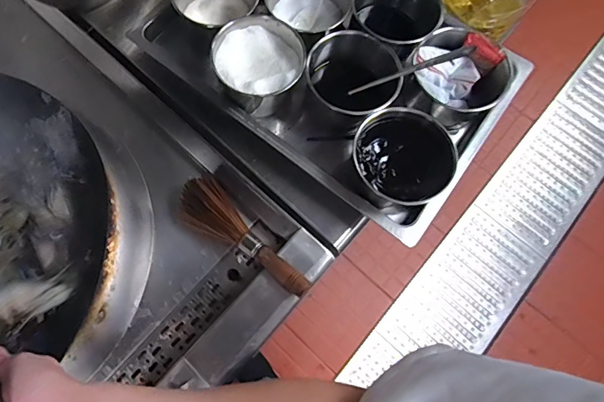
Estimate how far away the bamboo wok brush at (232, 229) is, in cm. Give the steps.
Edge pixels: (185, 182), (301, 298)
Physical size across the view: about 27.0 cm
Size in the image = sqrt((301 - 185)^2 + (298 - 182)^2) = 164 px
Focal length: about 440 px
Depth = focal length * physical size / size in the image = 440 * 27.0 / 164 = 72.4 cm
